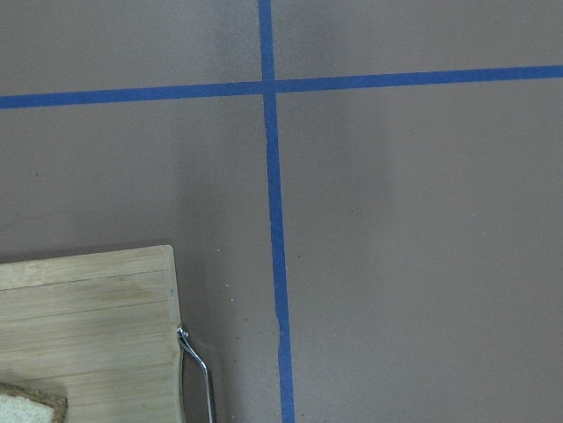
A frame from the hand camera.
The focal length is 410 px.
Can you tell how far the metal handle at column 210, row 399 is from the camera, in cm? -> About 31.9 cm from the camera.
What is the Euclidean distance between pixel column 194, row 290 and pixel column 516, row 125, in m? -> I get 0.300 m.
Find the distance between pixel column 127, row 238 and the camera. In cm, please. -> About 32.4 cm.
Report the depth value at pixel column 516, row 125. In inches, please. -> I'd say 13.4 in.
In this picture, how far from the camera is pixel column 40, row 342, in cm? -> 30.2 cm, roughly.
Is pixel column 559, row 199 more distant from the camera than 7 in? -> Yes.
